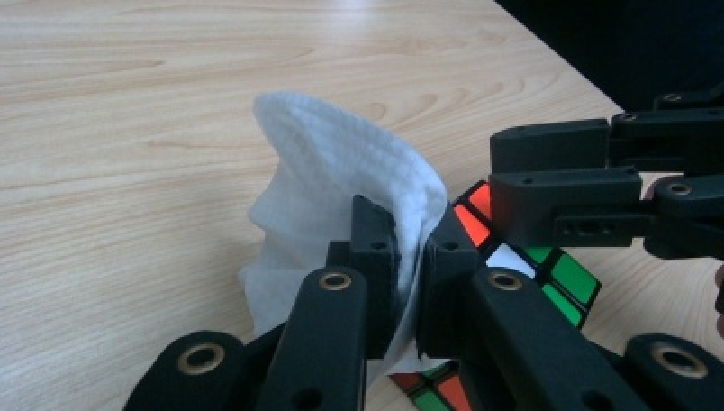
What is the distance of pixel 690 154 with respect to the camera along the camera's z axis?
0.443 ft

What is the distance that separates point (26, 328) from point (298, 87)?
173 mm

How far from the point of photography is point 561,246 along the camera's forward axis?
0.119 meters

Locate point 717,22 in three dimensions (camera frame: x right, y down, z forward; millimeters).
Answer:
(800, -411, 882)

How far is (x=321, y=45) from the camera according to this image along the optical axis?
0.898 feet

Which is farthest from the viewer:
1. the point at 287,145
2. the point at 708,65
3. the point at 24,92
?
the point at 708,65

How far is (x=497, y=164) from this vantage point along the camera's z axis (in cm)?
15.1

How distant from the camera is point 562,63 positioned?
0.405m

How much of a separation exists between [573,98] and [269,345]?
15.18 inches

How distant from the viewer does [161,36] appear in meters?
0.224

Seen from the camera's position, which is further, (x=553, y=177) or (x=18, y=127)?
(x=18, y=127)

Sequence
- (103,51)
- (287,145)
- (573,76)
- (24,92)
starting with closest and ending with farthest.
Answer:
1. (287,145)
2. (24,92)
3. (103,51)
4. (573,76)

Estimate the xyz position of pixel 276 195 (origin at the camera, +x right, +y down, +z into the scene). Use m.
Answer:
(-0.026, -0.003, 0.118)

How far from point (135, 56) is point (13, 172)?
0.297ft

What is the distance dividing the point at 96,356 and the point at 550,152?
16.7 cm

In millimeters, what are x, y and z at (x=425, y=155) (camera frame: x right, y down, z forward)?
(39, -30, 237)

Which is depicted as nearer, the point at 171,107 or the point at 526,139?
the point at 526,139

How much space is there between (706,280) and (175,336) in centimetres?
31.7

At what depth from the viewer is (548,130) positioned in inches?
5.54

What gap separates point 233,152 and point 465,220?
11.7 centimetres

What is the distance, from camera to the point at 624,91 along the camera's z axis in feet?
3.346

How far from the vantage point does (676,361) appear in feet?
0.182
